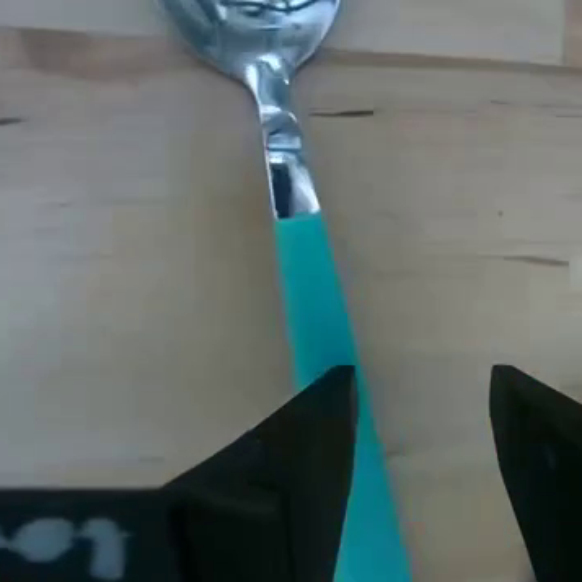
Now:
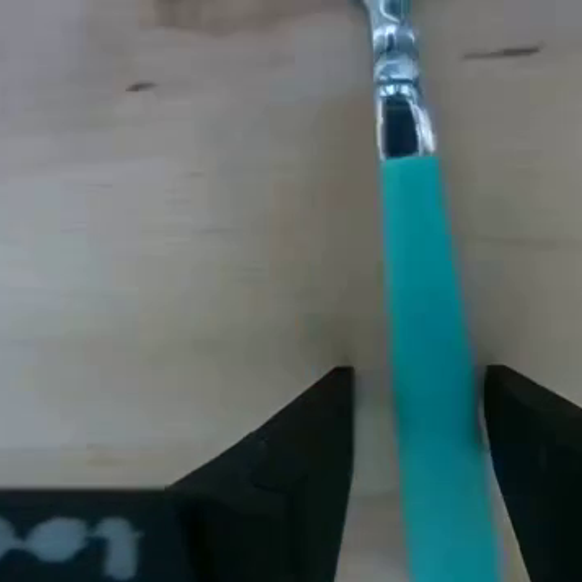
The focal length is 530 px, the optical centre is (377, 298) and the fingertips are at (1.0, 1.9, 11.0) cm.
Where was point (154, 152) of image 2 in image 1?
[23, 182]
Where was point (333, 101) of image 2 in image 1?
[207, 151]
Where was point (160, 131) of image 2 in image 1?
[29, 163]
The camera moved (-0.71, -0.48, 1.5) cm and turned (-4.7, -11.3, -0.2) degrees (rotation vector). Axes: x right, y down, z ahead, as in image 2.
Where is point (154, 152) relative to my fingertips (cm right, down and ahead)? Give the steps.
In image 1: (23, 182)
Lens distortion: small
Corrected for the turn = (23, 182) rotated by (4.7, 11.3, 0.2) degrees = (153, 149)
Shift in y = 149 - 152 = -3 px, too small to triangulate
Depth: about 9.7 cm
Right of the camera = (x - centre x) * depth / focal length = (154 - 377) * 9.7 / 530 = -4.1 cm
Down from the camera = (y - centre y) * depth / focal length = (152 - 298) * 9.7 / 530 = -2.7 cm
Offset = (right, down, depth) - fingertips = (-4.1, -2.7, 9.7) - (1.0, 1.9, 11.0) = (-5.1, -4.6, -1.3) cm
Between the fingers? no
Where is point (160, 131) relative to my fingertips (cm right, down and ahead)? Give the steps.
In image 1: (29, 163)
Lens distortion: small
Corrected for the turn = (29, 163) rotated by (4.7, 11.3, 0.2) degrees = (158, 131)
Shift in x = 158 - 160 = -2 px, too small to triangulate
Depth: about 9.6 cm
Right of the camera = (x - centre x) * depth / focal length = (160 - 377) * 9.6 / 530 = -3.9 cm
Down from the camera = (y - centre y) * depth / focal length = (131 - 298) * 9.6 / 530 = -3.0 cm
Offset = (right, down, depth) - fingertips = (-3.9, -3.0, 9.6) - (1.0, 1.9, 11.0) = (-4.9, -4.9, -1.4) cm
Between the fingers? no
